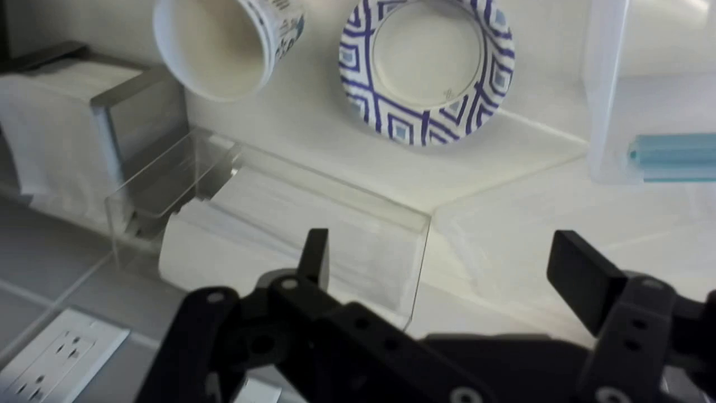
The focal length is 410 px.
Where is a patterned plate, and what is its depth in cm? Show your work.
Pixel: (426, 55)
Edge pixels: (340, 73), (512, 73)
Apparent size = 512 - 340 = 172 px
Real size ≈ 14.9 cm
Depth = focal length × real size / apparent size = 410 × 14.9 / 172 = 35.5 cm
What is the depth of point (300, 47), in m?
0.412
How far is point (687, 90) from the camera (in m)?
0.347
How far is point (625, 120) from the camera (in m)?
0.375
